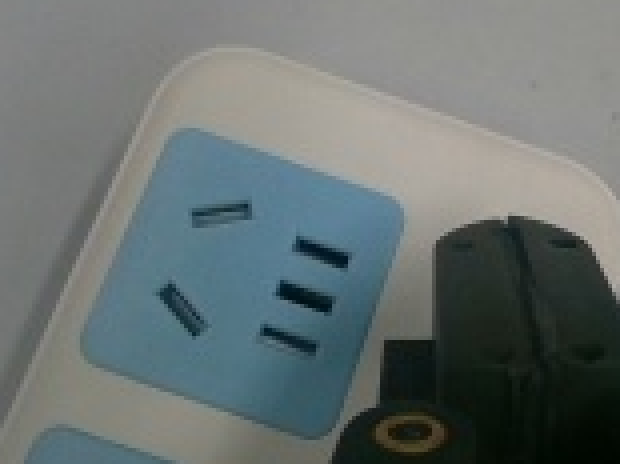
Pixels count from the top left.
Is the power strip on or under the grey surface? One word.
On
Range to the spot at (170, 406)?
Roughly 11.5 centimeters
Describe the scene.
A pale power strip with rounded corners lies at an angle on a plain grey surface. It has a blue panel with five slots, and part of another blue panel shows at the bottom left. Dark gripper parts, one with a brass-coloured ring, cover the lower right.
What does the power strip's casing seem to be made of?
It seems to be made of plastic.
Which one is deeper in the image, the blue socket panel near (242, 282) or the spot at (566, 414)?
The blue socket panel near (242, 282)
